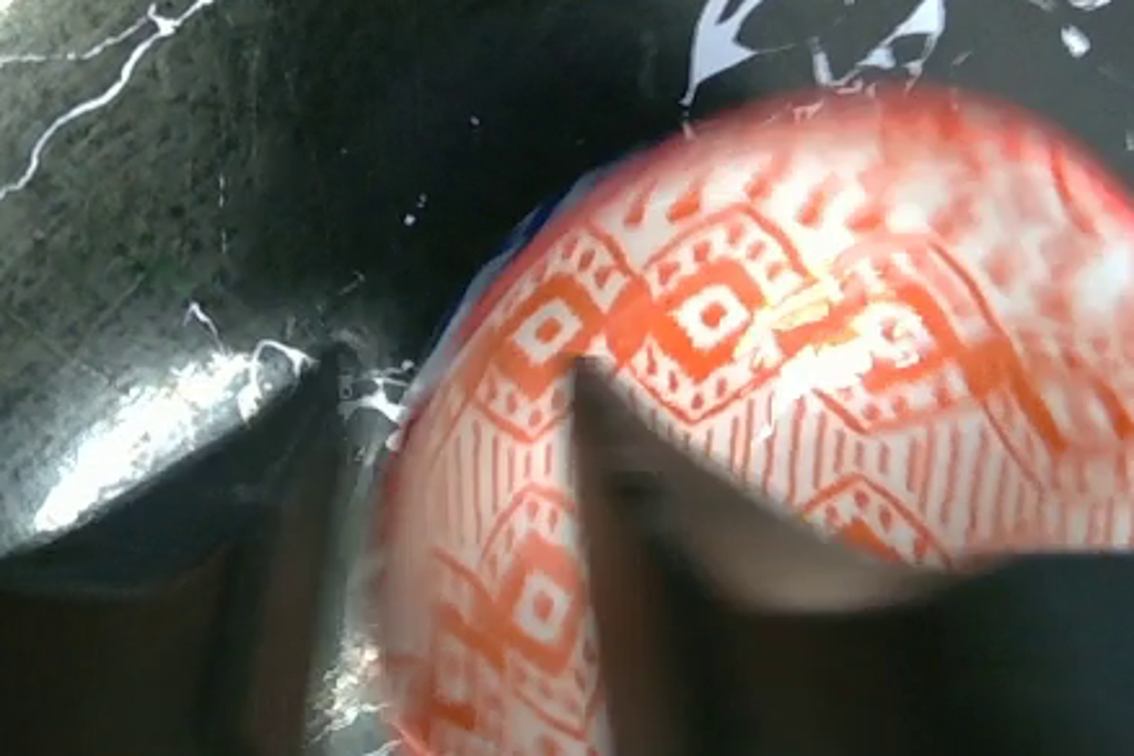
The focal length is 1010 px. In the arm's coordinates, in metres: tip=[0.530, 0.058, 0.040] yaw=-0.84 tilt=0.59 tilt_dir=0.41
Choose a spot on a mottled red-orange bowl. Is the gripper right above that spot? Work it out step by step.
Mottled red-orange bowl: pixel (894, 304)
Going straight down, the gripper lands at: (461, 373)
Offset right in the image: about 0.049 m
Offset up in the image: about 0.019 m
Image right, in the arm's axes = (cos(yaw), sin(yaw)) = (cos(-0.84), sin(-0.84)) = (0.667, -0.745)
Image up, in the arm's axes = (-sin(yaw), cos(yaw)) = (0.745, 0.667)
Move = offset right * image right + offset up * image up = 0.049 * (0.667, -0.745) + 0.019 * (0.745, 0.667) = (0.047, -0.024) m
New position = tip + move = (0.530, 0.058) + (0.047, -0.024) = (0.577, 0.034) m
Length of the move = sqrt(0.047^2 + (-0.024)^2) = 0.053 m
Lined up (within 0.02 m)? 0.053 >= 0.02, so no
